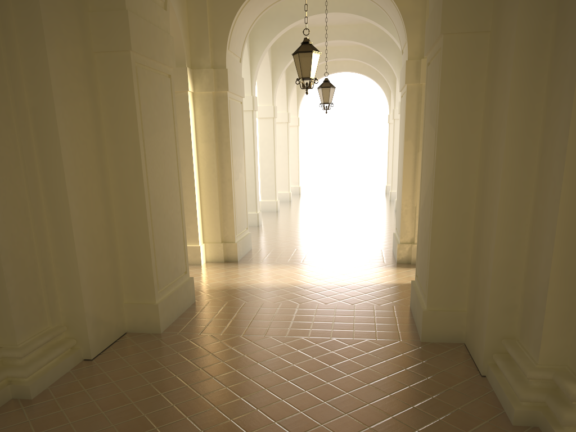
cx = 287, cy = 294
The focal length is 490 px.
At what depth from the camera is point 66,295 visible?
19.0ft

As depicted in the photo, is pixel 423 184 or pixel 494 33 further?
pixel 423 184

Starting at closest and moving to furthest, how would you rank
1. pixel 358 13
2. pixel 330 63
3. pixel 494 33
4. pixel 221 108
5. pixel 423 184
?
pixel 494 33
pixel 423 184
pixel 221 108
pixel 358 13
pixel 330 63

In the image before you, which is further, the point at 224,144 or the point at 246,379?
the point at 224,144

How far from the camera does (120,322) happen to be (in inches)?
263

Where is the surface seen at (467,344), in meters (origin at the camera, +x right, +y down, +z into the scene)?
(2.21, 0.62, 6.09)

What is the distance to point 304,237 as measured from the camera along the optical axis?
13892 mm

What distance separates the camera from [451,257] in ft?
19.7

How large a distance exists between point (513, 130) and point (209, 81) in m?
7.09

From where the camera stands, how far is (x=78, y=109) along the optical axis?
560cm

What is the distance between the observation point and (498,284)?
16.5ft

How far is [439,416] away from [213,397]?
2.21m

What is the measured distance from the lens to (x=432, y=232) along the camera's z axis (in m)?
5.96

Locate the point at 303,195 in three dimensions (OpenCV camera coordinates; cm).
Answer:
(83, -530, 2633)

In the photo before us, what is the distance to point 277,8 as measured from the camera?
14275 millimetres

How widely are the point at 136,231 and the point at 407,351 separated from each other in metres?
3.81

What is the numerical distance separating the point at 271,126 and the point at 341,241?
787cm

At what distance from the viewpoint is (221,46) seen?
32.5ft

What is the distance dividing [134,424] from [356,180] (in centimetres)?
3500

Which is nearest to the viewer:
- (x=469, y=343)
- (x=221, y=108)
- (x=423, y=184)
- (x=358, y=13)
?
(x=469, y=343)

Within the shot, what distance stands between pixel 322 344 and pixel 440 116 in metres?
3.05

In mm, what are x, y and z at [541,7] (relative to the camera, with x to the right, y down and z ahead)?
(2219, -2518, 4313)

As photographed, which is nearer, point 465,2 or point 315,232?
point 465,2
